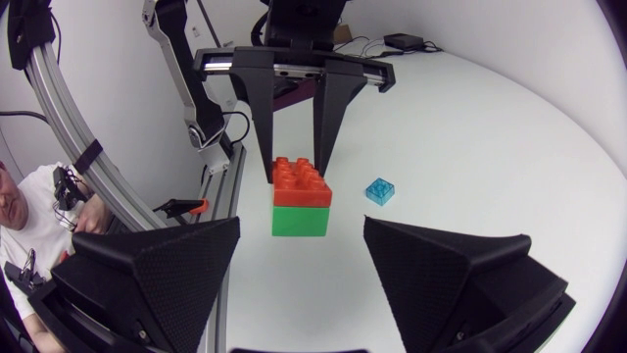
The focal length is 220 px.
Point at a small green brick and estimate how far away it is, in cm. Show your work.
Position in the image: (297, 221)
Opposite edges: (272, 220), (327, 222)
Size in the image = √((327 - 272)² + (222 - 220)²) = 55 px
Real size ≈ 3.1 cm
Depth = focal length × real size / size in the image = 220 × 3.1 / 55 = 12.4 cm
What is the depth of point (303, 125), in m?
0.60
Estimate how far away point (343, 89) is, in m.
0.15
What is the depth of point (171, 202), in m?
0.37
